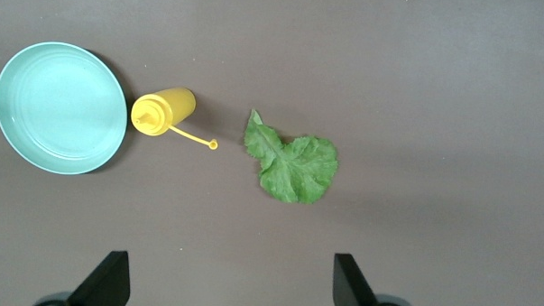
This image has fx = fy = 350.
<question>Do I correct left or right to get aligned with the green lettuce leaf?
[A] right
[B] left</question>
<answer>[A]</answer>
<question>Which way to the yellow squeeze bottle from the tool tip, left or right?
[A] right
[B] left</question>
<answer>[B]</answer>
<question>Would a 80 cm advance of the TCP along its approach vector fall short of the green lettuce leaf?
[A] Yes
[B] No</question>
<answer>[B]</answer>
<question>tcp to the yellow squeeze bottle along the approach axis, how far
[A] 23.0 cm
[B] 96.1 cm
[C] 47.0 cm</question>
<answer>[A]</answer>
